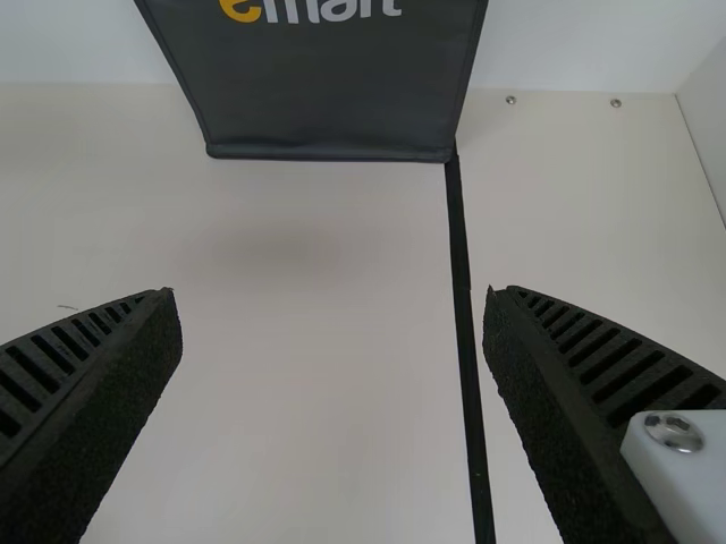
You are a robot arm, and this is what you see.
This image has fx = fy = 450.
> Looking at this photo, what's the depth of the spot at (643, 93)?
59.4 cm.
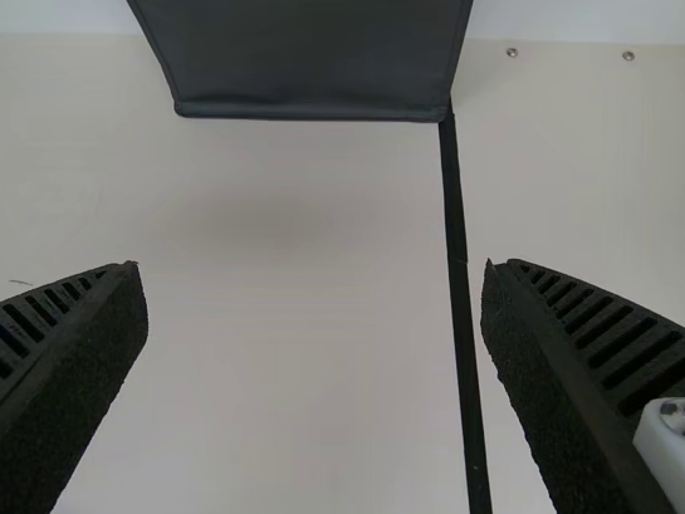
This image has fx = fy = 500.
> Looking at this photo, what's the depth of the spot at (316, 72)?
47.9 cm.
